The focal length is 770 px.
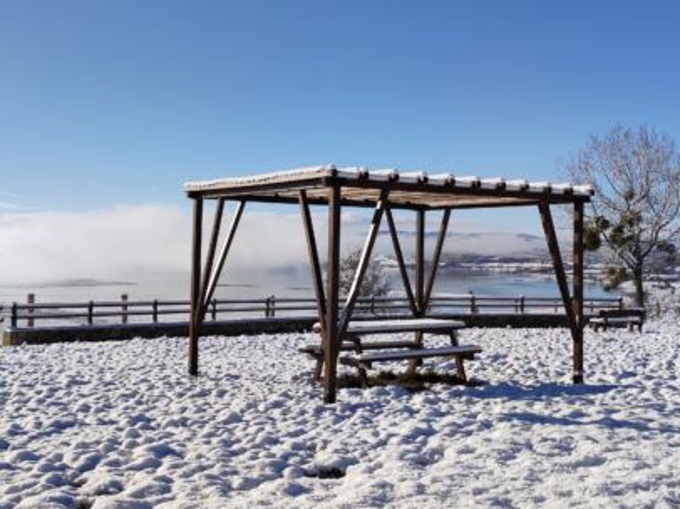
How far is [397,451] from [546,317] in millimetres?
18731

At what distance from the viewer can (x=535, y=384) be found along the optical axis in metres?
10.0

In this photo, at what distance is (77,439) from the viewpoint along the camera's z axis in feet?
22.3

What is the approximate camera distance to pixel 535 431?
23.1 ft

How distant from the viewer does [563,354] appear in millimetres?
13874

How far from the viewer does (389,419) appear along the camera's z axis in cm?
755

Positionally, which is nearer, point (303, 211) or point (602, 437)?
point (602, 437)

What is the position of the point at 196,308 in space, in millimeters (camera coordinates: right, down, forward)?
(-2045, 783, 11219)

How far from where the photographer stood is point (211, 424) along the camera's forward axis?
24.3ft

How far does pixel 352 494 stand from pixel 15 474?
2.48m

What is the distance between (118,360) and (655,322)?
59.8 ft

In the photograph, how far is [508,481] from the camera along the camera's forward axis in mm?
5379

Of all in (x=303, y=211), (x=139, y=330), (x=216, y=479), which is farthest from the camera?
(x=139, y=330)

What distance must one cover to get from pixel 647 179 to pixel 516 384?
73.9ft

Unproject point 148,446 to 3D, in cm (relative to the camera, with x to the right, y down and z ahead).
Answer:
(-157, 158, 648)

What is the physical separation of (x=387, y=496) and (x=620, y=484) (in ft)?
5.37

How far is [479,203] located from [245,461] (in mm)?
6420

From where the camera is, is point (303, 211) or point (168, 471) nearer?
point (168, 471)

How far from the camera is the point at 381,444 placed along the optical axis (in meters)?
6.57

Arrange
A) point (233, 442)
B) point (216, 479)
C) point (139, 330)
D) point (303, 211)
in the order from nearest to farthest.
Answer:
point (216, 479), point (233, 442), point (303, 211), point (139, 330)

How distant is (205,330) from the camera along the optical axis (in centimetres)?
1863

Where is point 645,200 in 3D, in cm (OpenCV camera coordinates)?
(1205, -213, 2962)

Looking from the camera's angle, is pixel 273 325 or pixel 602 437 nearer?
pixel 602 437
